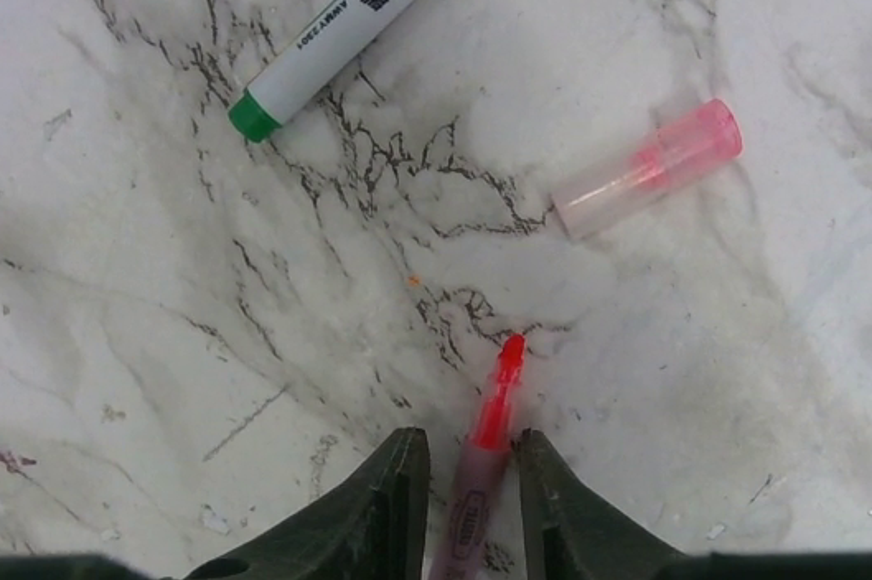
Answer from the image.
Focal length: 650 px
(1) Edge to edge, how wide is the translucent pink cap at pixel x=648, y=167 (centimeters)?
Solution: The width of the translucent pink cap at pixel x=648, y=167 is 1.2cm.
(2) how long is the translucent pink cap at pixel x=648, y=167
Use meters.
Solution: A ruler laid along the translucent pink cap at pixel x=648, y=167 would read about 0.040m.
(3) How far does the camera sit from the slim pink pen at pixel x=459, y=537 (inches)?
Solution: Looking through the camera, the slim pink pen at pixel x=459, y=537 is about 6.0in away.
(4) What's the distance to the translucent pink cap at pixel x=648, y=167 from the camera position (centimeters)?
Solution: The translucent pink cap at pixel x=648, y=167 has a depth from the camera of 13.9cm.
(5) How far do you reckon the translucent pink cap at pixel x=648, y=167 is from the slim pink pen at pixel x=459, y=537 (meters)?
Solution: The 3D distance between the translucent pink cap at pixel x=648, y=167 and the slim pink pen at pixel x=459, y=537 comes to 0.094m.
